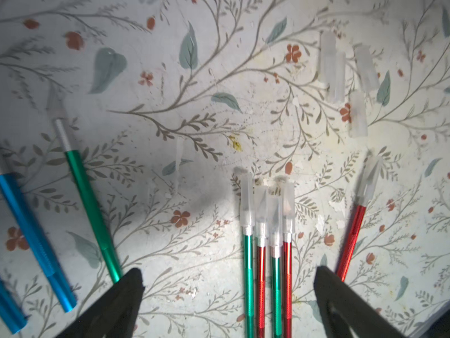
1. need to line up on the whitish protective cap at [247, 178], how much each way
1.7 cm right and 1.1 cm up.
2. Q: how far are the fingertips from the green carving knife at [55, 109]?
Approximately 14.8 cm.
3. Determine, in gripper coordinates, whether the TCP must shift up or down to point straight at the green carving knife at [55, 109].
Up.
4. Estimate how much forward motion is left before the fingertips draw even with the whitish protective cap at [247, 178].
Approximately 7.3 cm.
